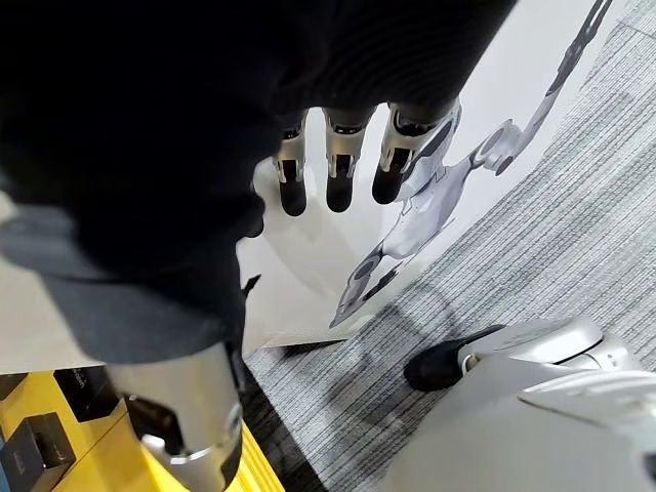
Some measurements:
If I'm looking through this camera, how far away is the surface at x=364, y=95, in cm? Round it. 6
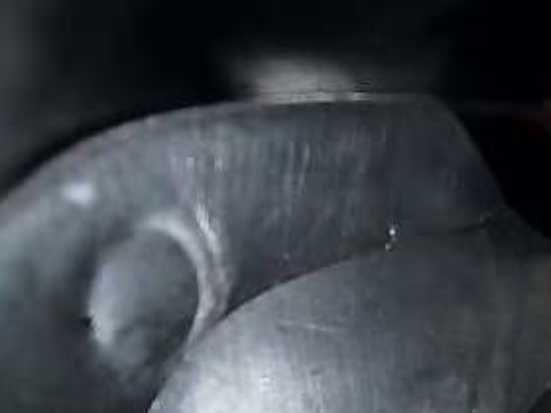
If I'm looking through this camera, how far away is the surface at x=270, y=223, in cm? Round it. 11
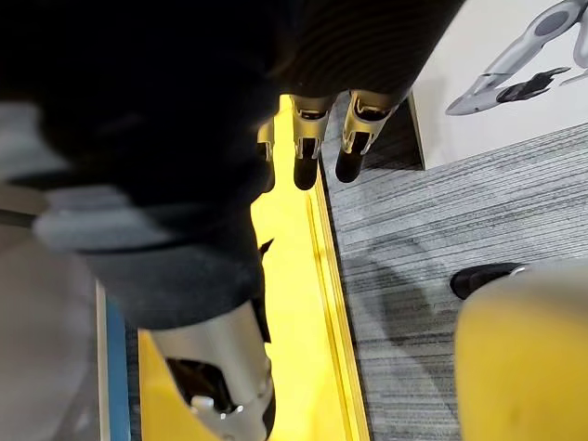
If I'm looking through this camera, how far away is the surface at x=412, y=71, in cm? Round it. 7
